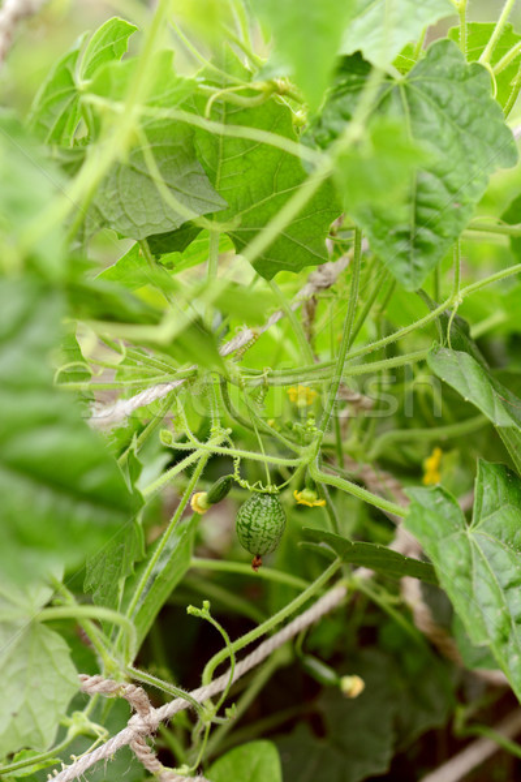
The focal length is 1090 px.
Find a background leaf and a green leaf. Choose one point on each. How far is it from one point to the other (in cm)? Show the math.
Background leaf: at (266, 188), depth ≈ 35.9 cm
Green leaf: at (446, 150), depth ≈ 31.4 cm
Difference across the image ≈ 5.2 cm
Depth difference = 35.9 - 31.4 = 4.5 cm
Straight-line distance = √(difference across the image² + depth difference²) = √(5.2² + 4.5²) = 6.9 cm
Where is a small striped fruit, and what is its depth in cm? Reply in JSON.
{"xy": [261, 525], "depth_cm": 35.1}
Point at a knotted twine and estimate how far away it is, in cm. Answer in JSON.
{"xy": [169, 709], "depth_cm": 35.2}
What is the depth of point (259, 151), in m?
0.35
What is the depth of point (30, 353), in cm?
25.1
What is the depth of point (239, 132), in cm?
34.2
